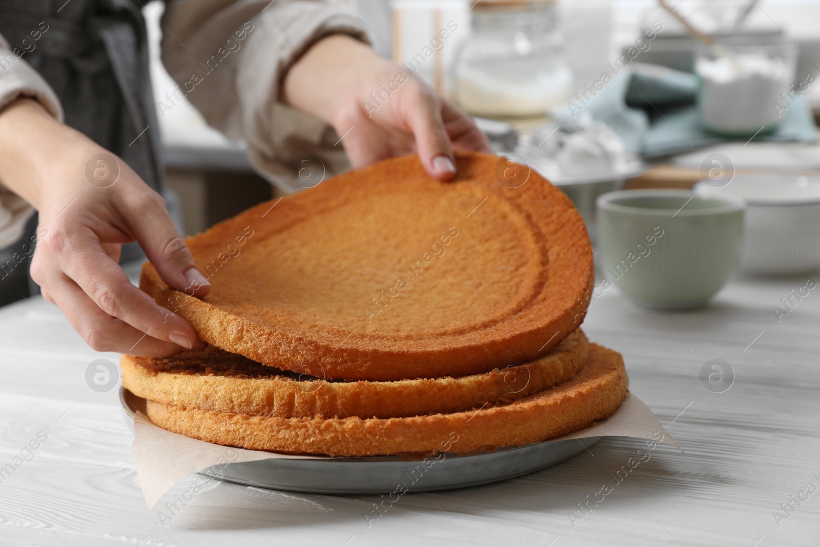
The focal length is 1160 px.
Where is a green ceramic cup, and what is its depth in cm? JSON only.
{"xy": [668, 245], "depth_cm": 85.4}
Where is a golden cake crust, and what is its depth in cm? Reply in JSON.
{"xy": [422, 429], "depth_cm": 54.8}
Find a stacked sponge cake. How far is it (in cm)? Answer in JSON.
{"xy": [388, 317], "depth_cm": 62.8}
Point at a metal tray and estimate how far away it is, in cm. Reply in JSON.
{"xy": [385, 467], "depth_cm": 54.7}
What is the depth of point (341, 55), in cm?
91.4
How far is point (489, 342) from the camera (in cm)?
58.6
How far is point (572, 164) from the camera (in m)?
0.999
